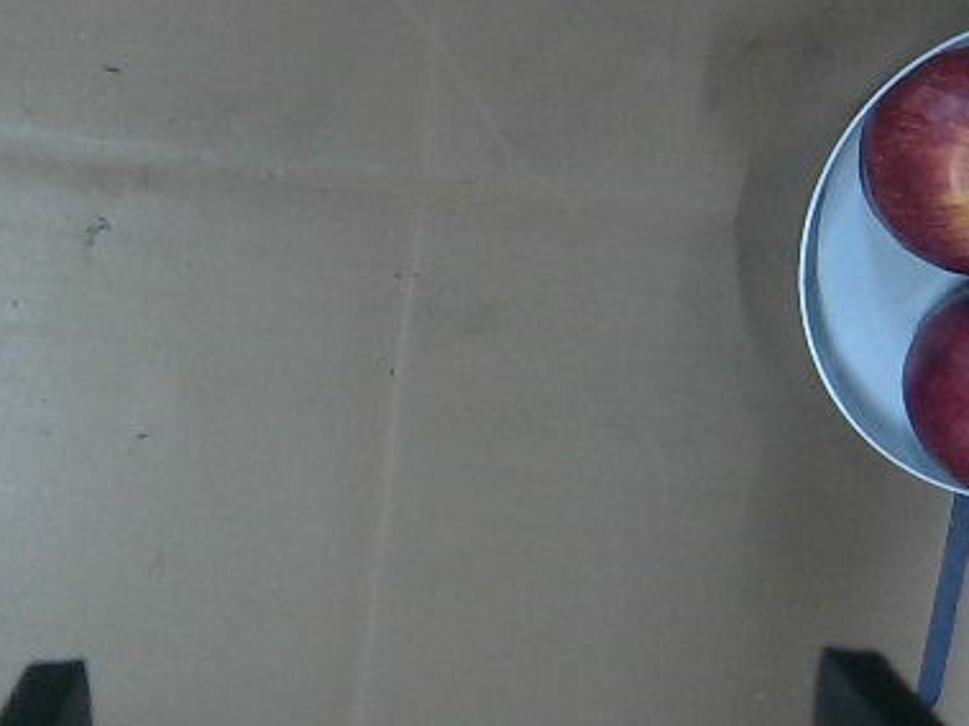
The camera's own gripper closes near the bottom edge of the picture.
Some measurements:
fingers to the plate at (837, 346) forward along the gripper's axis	300 mm
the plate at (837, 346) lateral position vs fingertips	173 mm to the right
